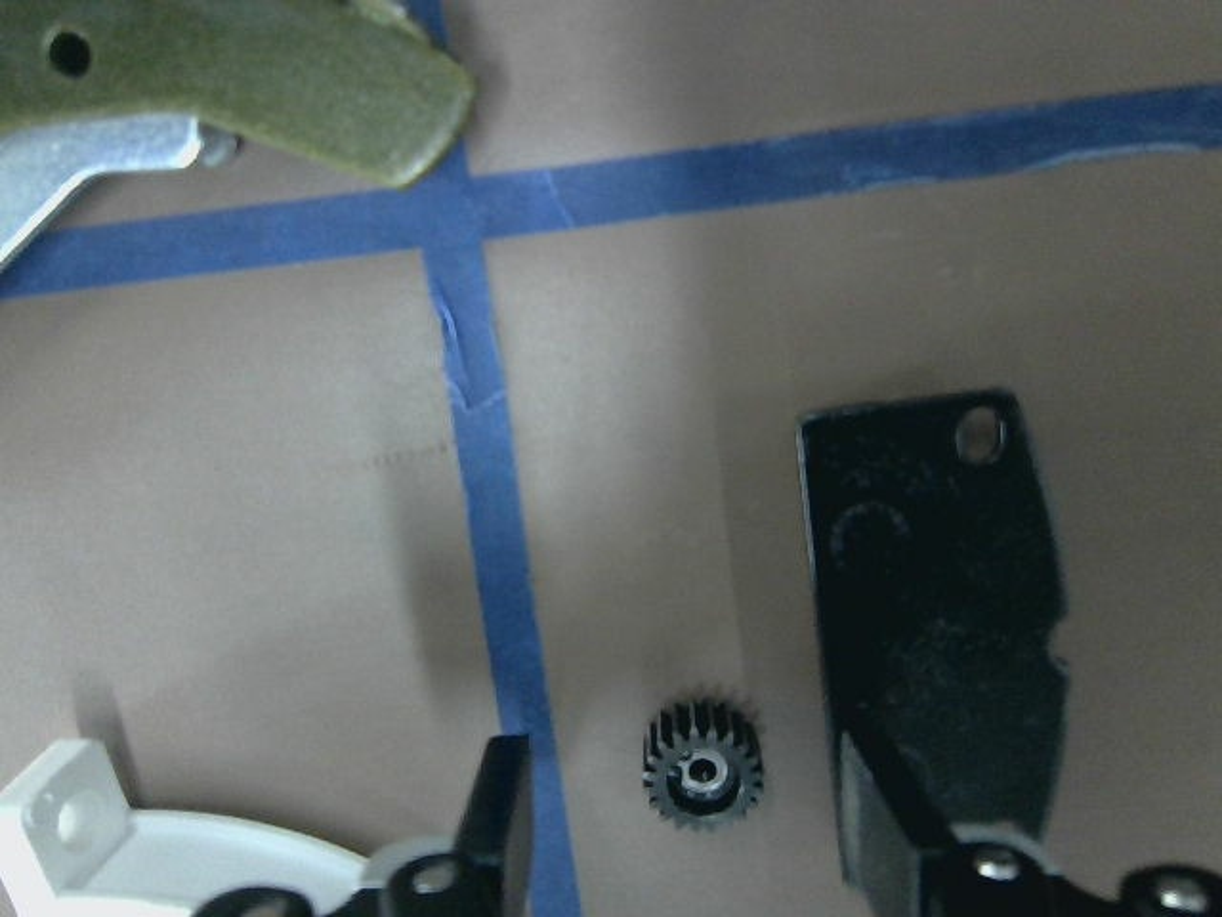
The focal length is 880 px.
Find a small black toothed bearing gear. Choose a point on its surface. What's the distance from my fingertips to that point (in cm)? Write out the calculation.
Where the fingertips would meet: pixel (684, 778), depth ≈ 16.0 cm
Small black toothed bearing gear: pixel (701, 746), depth ≈ 17.3 cm
Forward = object depth − fingertip depth = 17.3 − 16.0 = 1.3 cm
Right of the fingertips ≈ 0.4 cm
Down from the fingertips ≈ -0.2 cm
Distance = √(forward² + right² + down²) = √(1.3² + 0.4² + (-0.2)²) = 1.4 cm
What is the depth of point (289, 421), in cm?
17.0
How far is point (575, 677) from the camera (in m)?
0.180
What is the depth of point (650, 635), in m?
0.177
